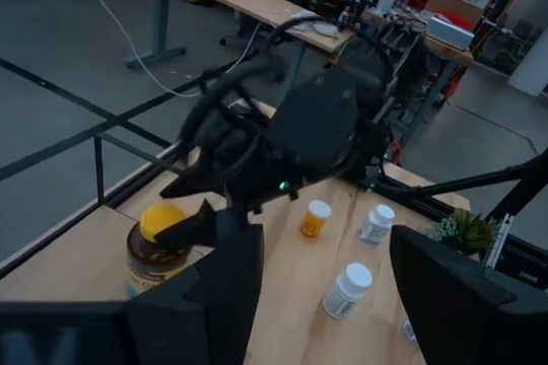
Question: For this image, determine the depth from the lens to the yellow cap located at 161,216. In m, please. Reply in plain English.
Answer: The yellow cap located at 161,216 lies at roughly 0.360 metres from the camera.

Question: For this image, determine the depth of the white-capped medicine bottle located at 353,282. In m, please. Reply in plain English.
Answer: The white-capped medicine bottle located at 353,282 lies at roughly 0.495 metres from the camera.

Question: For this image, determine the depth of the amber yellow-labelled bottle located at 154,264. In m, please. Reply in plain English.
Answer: The amber yellow-labelled bottle located at 154,264 lies at roughly 0.360 metres from the camera.

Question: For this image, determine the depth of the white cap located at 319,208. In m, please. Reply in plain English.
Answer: The white cap located at 319,208 lies at roughly 0.638 metres from the camera.

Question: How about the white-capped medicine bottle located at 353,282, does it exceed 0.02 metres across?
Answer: yes

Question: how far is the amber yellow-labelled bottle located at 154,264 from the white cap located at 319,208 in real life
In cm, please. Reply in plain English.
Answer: The distance from the white cap located at 319,208 to the amber yellow-labelled bottle located at 154,264 is 34.2 centimetres.

